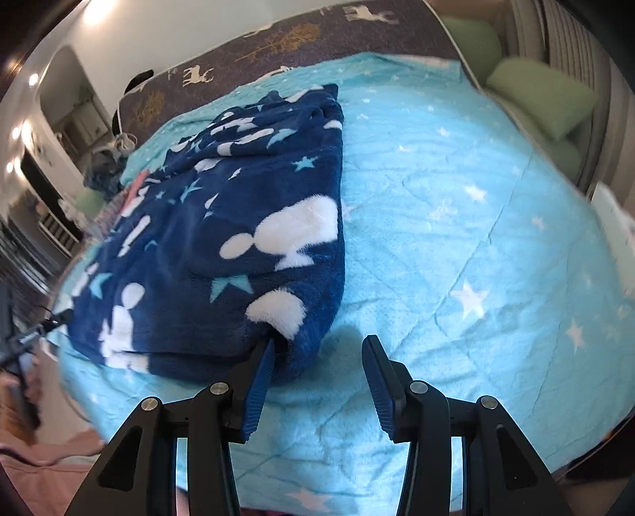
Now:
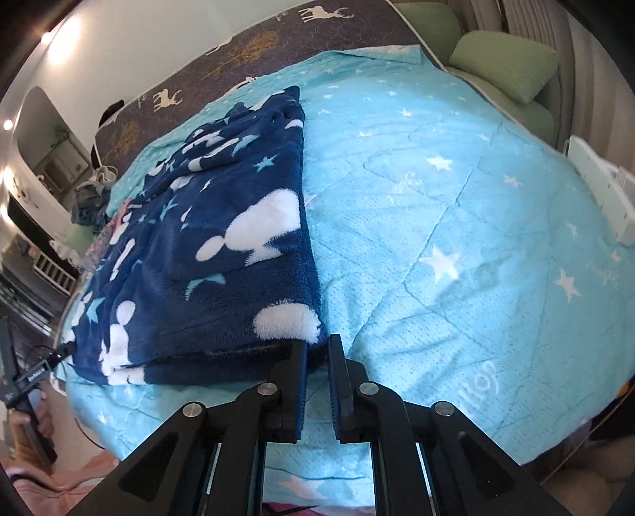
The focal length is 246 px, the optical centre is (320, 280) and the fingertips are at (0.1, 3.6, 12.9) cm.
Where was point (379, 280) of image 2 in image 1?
[411, 310]
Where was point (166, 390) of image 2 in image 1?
[171, 385]
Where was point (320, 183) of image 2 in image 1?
[359, 195]
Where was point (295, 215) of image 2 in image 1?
[333, 225]
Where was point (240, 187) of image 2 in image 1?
[276, 184]
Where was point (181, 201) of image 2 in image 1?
[206, 185]
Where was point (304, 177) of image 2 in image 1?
[343, 185]
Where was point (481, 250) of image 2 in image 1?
[506, 292]
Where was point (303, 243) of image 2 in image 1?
[337, 254]
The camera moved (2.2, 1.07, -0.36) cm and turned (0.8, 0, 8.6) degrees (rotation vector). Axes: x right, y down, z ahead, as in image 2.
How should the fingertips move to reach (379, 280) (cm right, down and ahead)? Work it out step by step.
Same point in image 1: (411, 310)
Lens distortion: too large to triangulate
Estimated depth ≈ 14.3 cm
Right of the camera = (x - centre x) · depth / focal length = (379 - 320) · 14.3 / 246 = 3.4 cm
Down from the camera = (y - centre y) · depth / focal length = (280 - 280) · 14.3 / 246 = 0.0 cm
Offset = (right, down, depth) - fingertips = (3.4, 0.0, 14.3) - (0.1, 3.6, 12.9) = (3.3, -3.6, 1.4) cm
Between the fingers? no
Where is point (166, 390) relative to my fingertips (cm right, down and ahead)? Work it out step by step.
Same point in image 1: (171, 385)
Lens distortion: too large to triangulate
Estimated depth ≈ 14.7 cm
Right of the camera ≈ -11.8 cm
Down from the camera ≈ 8.5 cm
Offset = (right, down, depth) - fingertips = (-11.8, 8.5, 14.7) - (0.1, 3.6, 12.9) = (-11.9, 4.9, 1.8) cm
Between the fingers? no
